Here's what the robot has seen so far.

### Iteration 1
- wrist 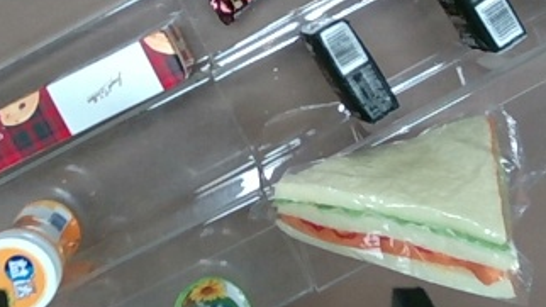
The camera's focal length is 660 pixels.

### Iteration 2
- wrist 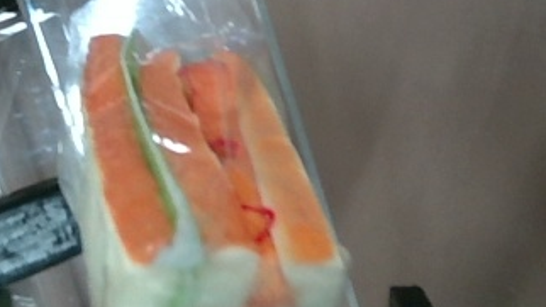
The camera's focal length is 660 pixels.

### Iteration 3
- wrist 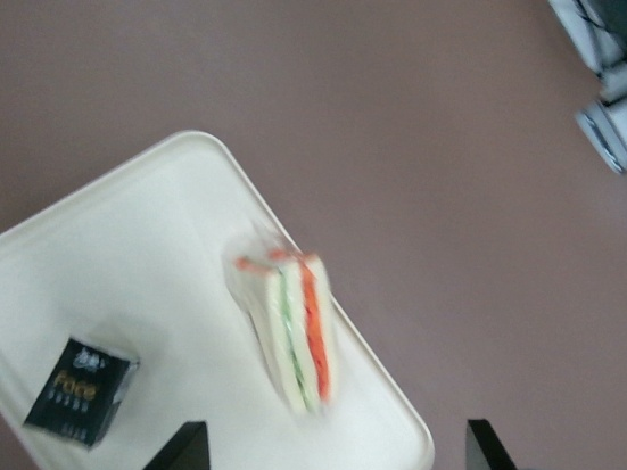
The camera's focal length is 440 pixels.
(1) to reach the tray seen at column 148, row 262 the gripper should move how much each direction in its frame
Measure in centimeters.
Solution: 18.3 cm to the left, 3.4 cm up and 22.9 cm forward.
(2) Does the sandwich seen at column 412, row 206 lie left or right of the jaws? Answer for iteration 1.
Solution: Right.
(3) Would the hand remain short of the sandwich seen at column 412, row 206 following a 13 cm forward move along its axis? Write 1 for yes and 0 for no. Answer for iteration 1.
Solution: 1
